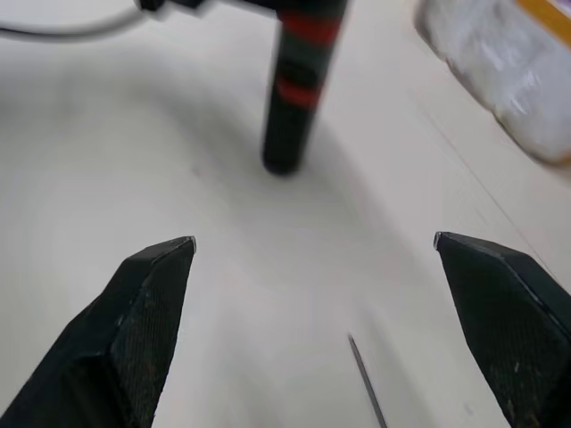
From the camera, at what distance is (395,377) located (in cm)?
18.5

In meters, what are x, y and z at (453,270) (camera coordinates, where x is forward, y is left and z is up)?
(0.093, -0.047, -0.015)

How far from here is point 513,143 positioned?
344 mm

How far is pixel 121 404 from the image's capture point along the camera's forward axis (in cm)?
6.0

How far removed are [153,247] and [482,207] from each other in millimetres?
281

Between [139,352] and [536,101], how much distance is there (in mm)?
380

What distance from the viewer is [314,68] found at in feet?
0.600

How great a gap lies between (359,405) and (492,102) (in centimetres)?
32.7

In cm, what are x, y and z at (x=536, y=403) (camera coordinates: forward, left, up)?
(6.3, -4.7, -3.5)

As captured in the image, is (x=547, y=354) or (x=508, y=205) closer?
(x=547, y=354)

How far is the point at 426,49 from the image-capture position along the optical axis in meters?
0.410

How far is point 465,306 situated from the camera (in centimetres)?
8.7

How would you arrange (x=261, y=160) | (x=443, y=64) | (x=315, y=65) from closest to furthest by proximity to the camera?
(x=315, y=65)
(x=261, y=160)
(x=443, y=64)

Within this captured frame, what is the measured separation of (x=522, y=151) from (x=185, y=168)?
321 mm

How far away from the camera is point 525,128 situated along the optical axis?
1.076ft

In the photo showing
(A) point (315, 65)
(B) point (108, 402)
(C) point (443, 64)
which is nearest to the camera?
(B) point (108, 402)

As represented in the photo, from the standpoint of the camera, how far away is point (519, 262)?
0.236 feet

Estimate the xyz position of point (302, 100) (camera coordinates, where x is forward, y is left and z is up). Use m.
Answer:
(0.199, -0.014, 0.064)

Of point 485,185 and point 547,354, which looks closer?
point 547,354

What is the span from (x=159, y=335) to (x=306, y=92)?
0.519 feet

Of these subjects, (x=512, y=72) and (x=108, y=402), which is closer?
(x=108, y=402)

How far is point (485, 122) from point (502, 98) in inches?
1.02

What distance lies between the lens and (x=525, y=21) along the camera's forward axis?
30.7cm
